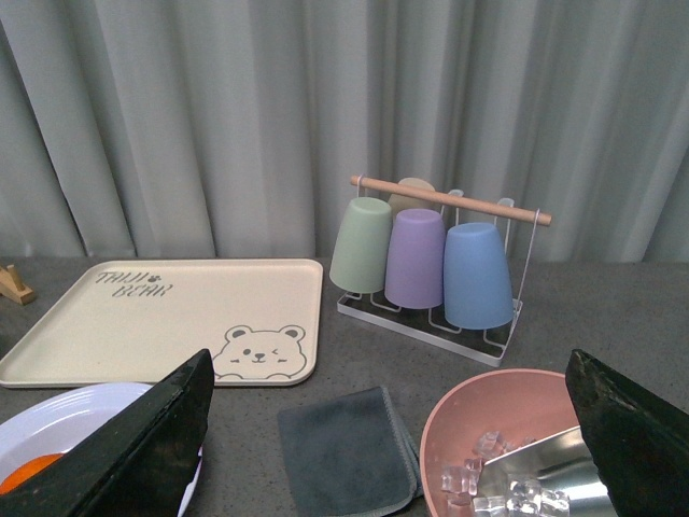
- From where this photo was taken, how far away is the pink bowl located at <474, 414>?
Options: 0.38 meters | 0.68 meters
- 0.38 meters
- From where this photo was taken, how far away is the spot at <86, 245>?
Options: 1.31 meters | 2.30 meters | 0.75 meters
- 0.75 meters
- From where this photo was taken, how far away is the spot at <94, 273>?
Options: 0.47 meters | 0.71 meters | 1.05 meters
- 0.71 meters
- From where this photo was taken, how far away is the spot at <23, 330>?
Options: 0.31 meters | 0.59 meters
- 0.59 meters
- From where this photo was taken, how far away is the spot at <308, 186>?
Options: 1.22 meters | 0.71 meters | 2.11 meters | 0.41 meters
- 0.71 meters
